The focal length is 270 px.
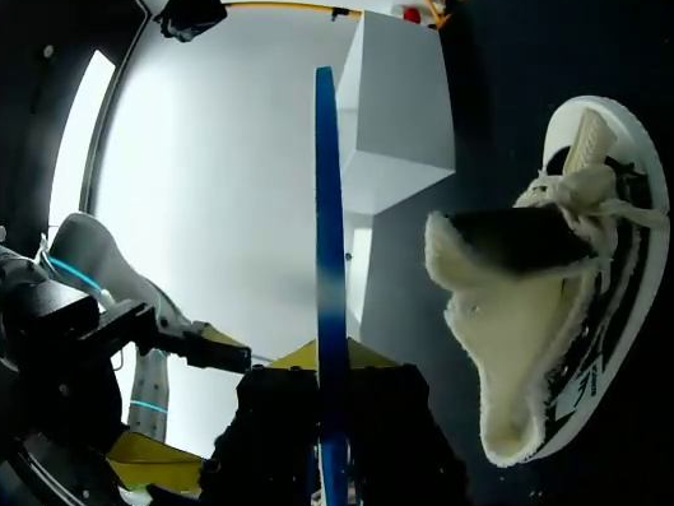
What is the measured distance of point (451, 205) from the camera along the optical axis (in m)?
0.340

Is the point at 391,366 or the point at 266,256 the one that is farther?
the point at 266,256

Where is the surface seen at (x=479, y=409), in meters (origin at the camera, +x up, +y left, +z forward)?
(-0.168, -0.152, 0.222)

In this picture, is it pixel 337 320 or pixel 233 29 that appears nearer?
pixel 337 320

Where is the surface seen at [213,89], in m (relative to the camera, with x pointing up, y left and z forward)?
(1.057, 0.806, 1.385)

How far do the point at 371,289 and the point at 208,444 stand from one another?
174.8 cm

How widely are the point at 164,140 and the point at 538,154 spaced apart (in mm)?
1856

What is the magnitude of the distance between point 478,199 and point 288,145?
4.552 ft

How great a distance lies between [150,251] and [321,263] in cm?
173.6

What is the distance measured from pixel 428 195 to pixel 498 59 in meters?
0.242

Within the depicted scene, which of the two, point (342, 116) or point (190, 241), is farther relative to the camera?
point (190, 241)

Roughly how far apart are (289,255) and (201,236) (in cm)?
53.5

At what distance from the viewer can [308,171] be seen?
1.491 metres

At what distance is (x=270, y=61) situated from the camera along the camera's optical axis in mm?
1423

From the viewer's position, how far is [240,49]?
1392 mm

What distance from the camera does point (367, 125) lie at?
0.306 metres

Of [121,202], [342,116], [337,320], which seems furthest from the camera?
[121,202]

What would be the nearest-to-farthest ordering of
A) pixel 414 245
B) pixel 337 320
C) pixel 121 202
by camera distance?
pixel 337 320 → pixel 414 245 → pixel 121 202

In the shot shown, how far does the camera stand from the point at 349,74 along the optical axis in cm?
51.1

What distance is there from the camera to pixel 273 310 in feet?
4.908

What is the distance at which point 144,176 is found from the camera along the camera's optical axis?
135.7 centimetres

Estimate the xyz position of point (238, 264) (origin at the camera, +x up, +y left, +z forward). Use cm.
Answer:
(-6.7, 55.6, 145.8)

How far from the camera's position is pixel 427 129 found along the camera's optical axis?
0.322 m
